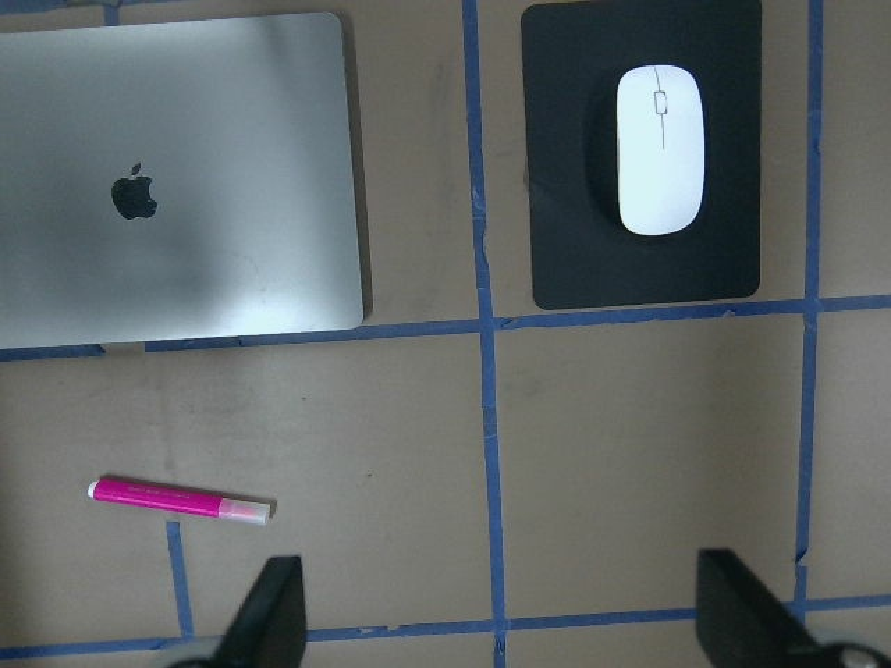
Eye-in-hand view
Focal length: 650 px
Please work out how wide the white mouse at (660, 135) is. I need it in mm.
About 58 mm.
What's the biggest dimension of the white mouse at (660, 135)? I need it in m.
About 0.110 m.
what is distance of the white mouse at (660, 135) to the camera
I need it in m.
About 0.425 m.
